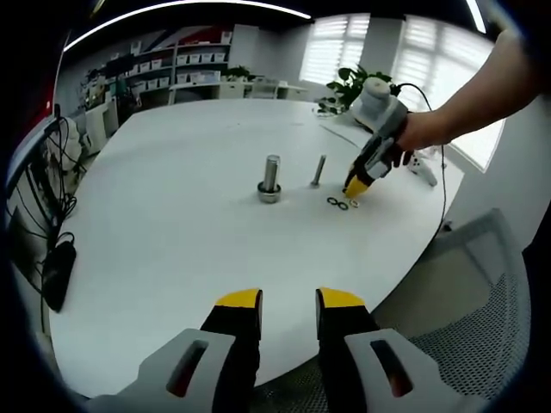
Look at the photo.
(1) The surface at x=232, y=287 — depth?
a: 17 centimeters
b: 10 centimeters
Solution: a
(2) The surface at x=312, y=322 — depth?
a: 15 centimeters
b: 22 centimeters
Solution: a
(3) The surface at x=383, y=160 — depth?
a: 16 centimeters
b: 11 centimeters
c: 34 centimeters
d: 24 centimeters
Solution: d
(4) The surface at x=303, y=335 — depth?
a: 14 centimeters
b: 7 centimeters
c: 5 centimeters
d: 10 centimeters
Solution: a
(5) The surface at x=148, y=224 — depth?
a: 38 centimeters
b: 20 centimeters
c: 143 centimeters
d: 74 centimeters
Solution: b
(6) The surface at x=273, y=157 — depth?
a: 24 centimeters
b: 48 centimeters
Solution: a
